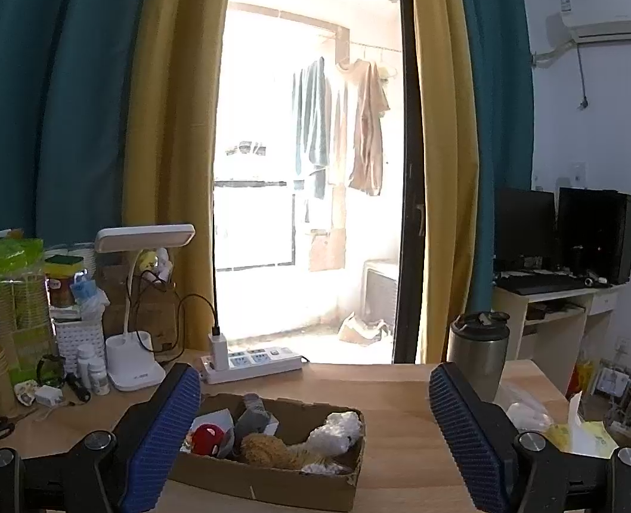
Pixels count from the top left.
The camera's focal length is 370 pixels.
**So how far away from us is the surface at [490, 188] in this picture in inches?**
45.7

**Give a pixel on the desk lamp, and its distance along the optical axis in inches.**
[134, 365], 23.7in

**Guess how far the surface at [103, 310] is from the lens. [inches]**
23.4

